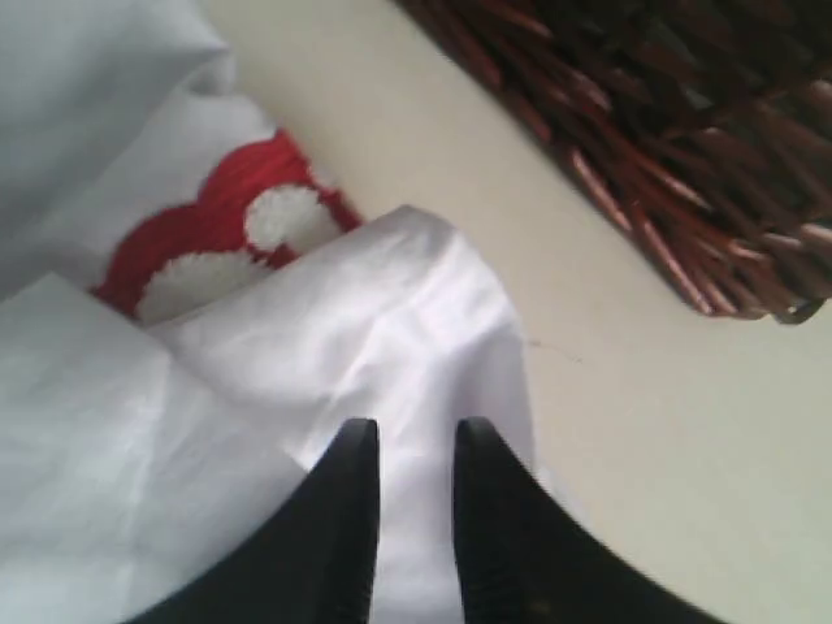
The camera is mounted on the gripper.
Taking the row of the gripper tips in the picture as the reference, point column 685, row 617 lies below it.
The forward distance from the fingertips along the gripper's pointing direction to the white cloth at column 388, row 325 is 4.7 cm.
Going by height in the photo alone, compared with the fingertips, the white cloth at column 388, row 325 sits higher.
